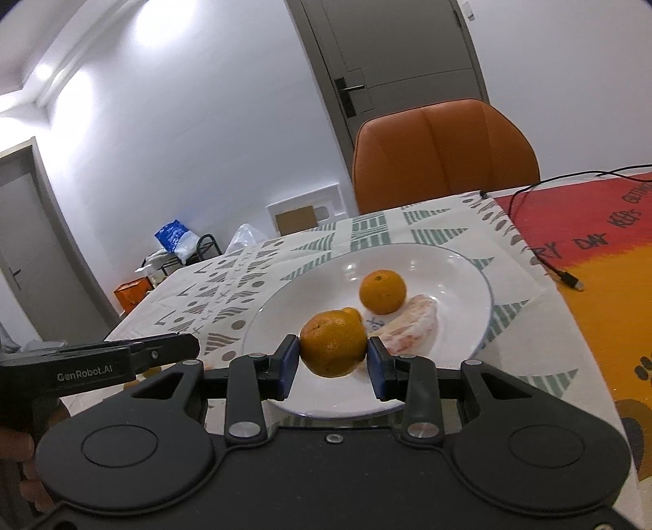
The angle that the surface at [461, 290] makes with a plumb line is 51 degrees.
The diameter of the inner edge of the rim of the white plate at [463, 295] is 18.9 cm.
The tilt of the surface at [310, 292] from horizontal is 40 degrees.
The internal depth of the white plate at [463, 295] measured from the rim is 3.3 cm.
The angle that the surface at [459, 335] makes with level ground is 40 degrees.
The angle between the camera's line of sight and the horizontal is 26 degrees.
